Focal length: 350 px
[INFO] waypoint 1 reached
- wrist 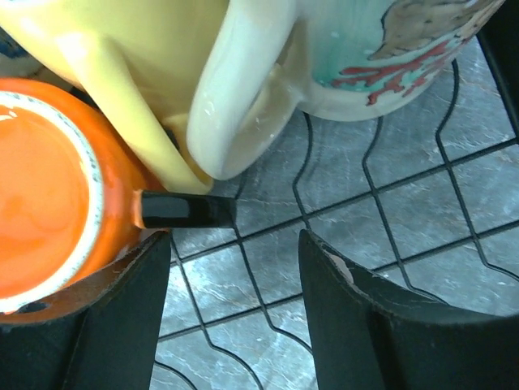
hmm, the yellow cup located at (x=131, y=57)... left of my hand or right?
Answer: left
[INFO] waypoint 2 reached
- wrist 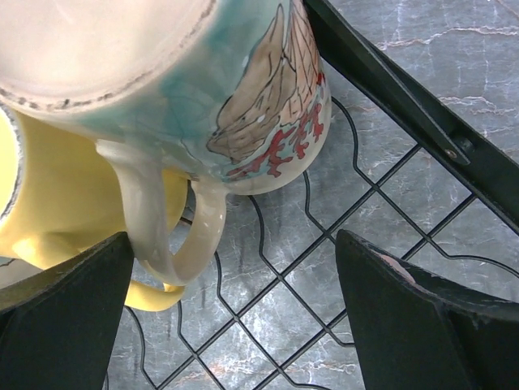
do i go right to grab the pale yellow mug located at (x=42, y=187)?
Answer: no
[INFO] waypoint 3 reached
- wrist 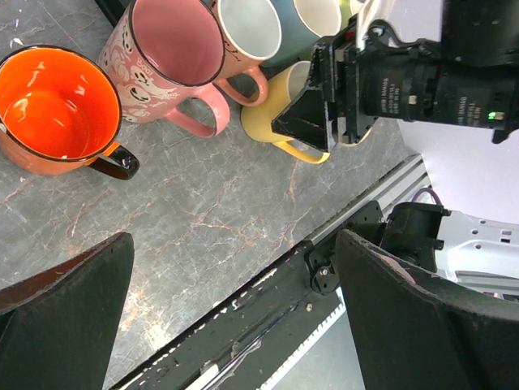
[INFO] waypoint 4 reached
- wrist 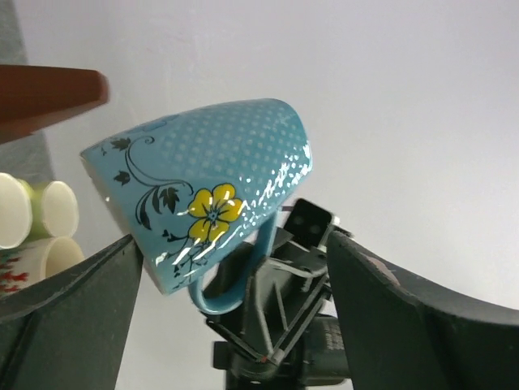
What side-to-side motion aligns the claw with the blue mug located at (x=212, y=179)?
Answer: 0.8cm to the left
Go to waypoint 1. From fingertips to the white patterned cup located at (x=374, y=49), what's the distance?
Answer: roughly 9.0cm
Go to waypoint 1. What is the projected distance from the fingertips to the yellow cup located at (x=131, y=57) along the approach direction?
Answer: roughly 1.6cm
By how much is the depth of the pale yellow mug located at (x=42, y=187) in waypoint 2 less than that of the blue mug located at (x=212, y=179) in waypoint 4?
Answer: 2.2cm
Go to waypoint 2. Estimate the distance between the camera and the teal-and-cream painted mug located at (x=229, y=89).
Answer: roughly 7.9cm
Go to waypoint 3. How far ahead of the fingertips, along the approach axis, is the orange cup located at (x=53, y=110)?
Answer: roughly 18.0cm
